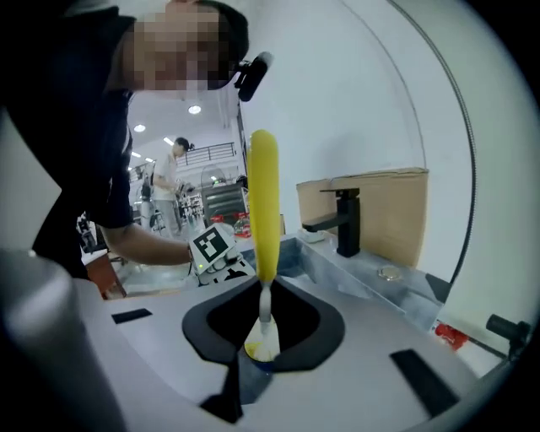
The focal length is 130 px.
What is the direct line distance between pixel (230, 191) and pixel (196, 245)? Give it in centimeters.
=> 123.8 centimeters
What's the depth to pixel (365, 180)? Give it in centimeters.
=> 27.4 centimeters
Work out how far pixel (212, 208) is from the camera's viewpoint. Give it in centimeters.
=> 133.8 centimeters
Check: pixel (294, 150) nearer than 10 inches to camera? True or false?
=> False
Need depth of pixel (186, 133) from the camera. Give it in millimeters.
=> 4336 millimeters
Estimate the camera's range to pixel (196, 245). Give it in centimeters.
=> 22.4 centimeters
